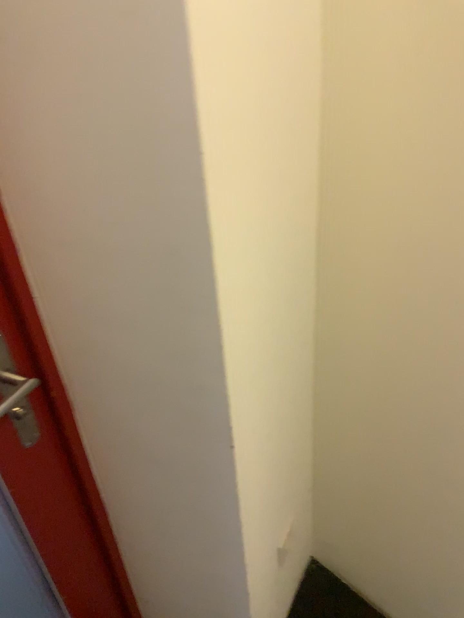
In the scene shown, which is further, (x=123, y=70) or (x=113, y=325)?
(x=113, y=325)

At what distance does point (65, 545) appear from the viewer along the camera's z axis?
1.00 m

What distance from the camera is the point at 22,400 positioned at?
0.81 m

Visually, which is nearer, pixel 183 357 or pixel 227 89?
pixel 227 89

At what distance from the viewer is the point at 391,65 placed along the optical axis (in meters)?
0.71

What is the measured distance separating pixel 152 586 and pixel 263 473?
45 centimetres

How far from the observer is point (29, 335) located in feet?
2.60

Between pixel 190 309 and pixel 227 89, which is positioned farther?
pixel 190 309

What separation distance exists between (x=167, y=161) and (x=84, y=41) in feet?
0.46

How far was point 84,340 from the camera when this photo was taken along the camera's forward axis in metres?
0.78

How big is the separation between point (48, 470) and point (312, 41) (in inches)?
32.7

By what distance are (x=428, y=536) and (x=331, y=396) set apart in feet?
1.17

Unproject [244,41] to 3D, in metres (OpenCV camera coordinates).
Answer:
(0.01, -0.29, 0.56)

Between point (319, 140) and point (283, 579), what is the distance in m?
1.04

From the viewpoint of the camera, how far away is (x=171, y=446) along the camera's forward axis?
2.72ft

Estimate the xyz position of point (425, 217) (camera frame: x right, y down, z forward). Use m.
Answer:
(0.29, -0.13, 0.77)

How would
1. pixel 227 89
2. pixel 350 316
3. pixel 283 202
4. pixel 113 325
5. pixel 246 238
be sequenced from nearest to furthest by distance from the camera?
1. pixel 227 89
2. pixel 246 238
3. pixel 113 325
4. pixel 283 202
5. pixel 350 316

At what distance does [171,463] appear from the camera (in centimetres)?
86

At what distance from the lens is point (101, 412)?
2.84ft

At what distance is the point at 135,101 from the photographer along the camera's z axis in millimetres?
519

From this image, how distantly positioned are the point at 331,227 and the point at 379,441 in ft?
1.56

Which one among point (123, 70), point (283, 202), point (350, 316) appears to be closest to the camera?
point (123, 70)

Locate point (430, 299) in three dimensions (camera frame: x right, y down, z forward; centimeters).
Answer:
(32, 0, 83)
